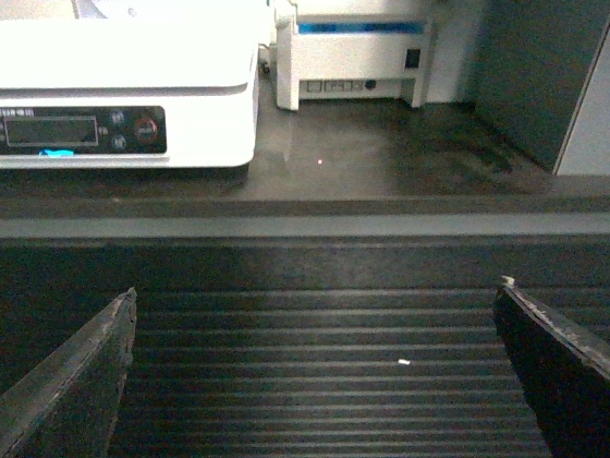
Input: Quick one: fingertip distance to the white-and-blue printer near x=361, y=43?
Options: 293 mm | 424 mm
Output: 424 mm
